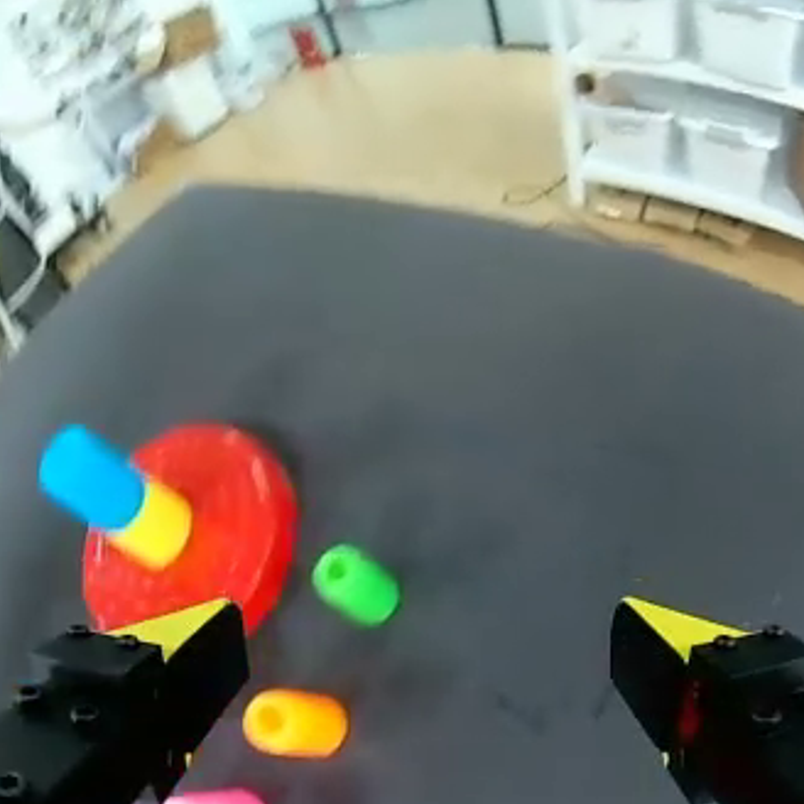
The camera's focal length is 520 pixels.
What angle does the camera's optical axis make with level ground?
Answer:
50 deg
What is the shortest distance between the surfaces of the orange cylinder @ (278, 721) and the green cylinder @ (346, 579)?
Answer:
4.4 cm
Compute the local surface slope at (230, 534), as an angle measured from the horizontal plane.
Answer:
3 deg
